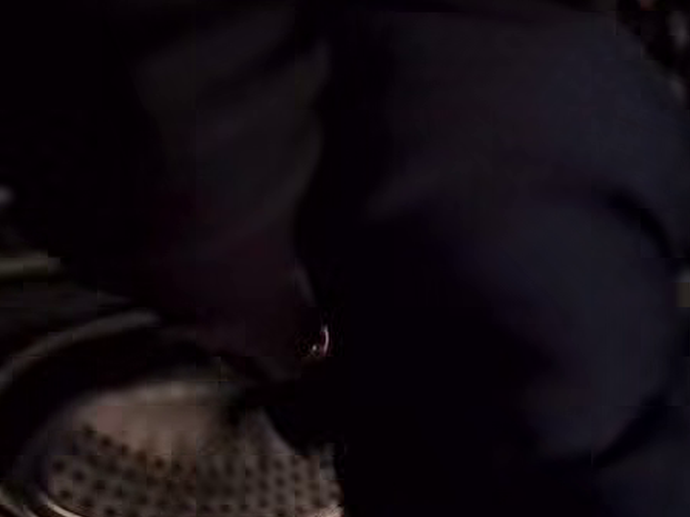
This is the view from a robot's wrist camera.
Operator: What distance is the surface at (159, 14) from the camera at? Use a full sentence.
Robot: The surface at (159, 14) is at a depth of 5.3 centimeters.
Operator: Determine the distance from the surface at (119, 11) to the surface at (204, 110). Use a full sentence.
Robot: From the surface at (119, 11) to the surface at (204, 110) it is 1.2 centimeters.
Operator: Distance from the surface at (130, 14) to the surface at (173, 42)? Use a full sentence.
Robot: Taking depth into account, the surface at (173, 42) and the surface at (130, 14) are 0.5 centimeters apart.
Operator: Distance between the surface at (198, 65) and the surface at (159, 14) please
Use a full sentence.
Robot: The distance of the surface at (198, 65) from the surface at (159, 14) is about 0.6 centimeters.
